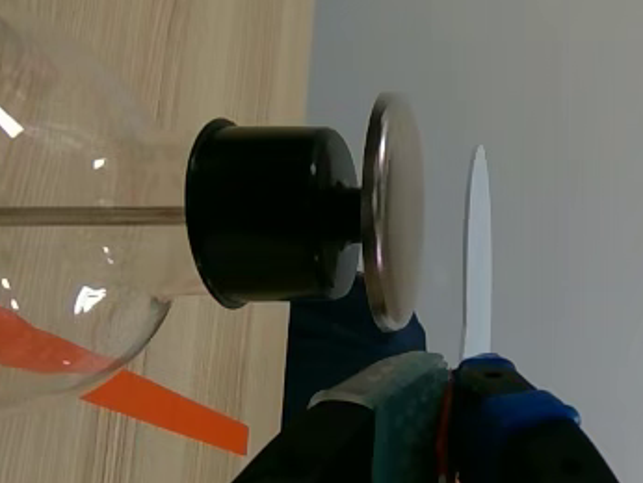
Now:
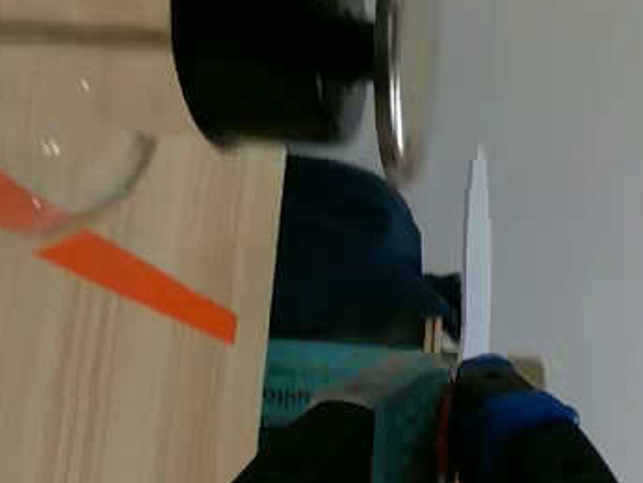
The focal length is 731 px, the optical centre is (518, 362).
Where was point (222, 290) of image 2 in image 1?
[233, 406]
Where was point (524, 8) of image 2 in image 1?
[512, 116]
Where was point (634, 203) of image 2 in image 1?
[631, 289]
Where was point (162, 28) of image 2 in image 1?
[178, 208]
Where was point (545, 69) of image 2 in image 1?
[535, 170]
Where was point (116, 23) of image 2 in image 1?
[138, 207]
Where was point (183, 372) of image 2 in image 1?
out of view
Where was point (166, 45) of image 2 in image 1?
[181, 222]
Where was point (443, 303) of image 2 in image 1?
hidden
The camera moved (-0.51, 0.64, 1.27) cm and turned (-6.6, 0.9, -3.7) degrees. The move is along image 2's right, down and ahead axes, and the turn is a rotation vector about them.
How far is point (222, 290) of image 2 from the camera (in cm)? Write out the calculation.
In image 1: (233, 406)
Lens distortion: small
Without the rotation = (233, 406) rotated by (6.6, -0.9, 3.7) degrees = (220, 303)
Shift in y = 303 - 290 = 13 px
Pixels from centre = 303 - 362 = -59 px
Depth = (focal length × move down - pixels from centre × move ahead) / shift = (731 × 0.64 - (-59) × 1.27) / 13 = (467.84 - (-74.93)) / 13 = 542.77 / 13 = 41.8 cm
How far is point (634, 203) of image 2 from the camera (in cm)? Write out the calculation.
In image 1: (631, 289)
Lens distortion: small
Without the rotation = (631, 289) rotated by (6.6, -0.9, 3.7) degrees = (628, 210)
Shift in y = 210 - 203 = 7 px, too small to triangulate
Depth by eye ≈ 90.2 cm
